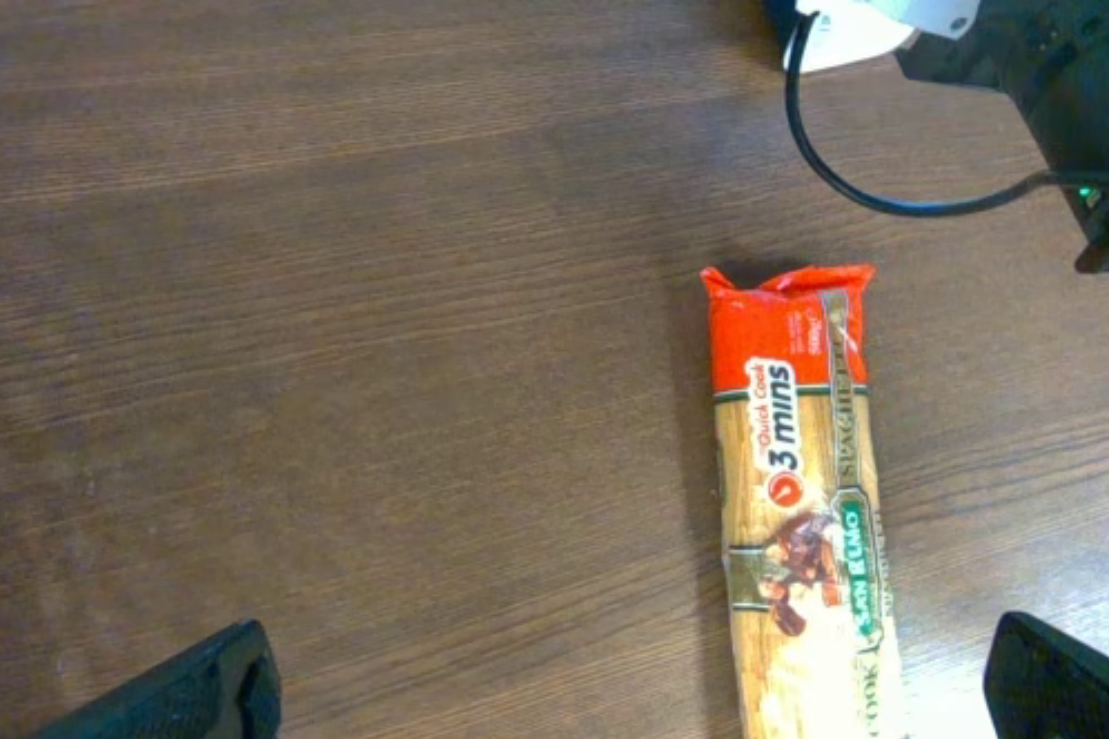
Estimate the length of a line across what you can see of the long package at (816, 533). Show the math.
Real size ~ 7.8 cm
Opposite edges: (725, 541), (880, 528)
Size in the image = sqrt((880 - 725)**2 + (541 - 528)**2) = 156 px
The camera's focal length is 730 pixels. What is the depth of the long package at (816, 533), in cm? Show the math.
Distance from the camera = focal length * real size / size in the image = 730 * 7.8 / 156 = 36.5 cm
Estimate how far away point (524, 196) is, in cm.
39.1
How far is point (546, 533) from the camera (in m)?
0.37
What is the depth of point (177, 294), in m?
0.35
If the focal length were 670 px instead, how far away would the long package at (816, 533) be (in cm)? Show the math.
Distance from the camera = focal length * real size / size in the image = 670 * 7.8 / 156 = 33.5 cm
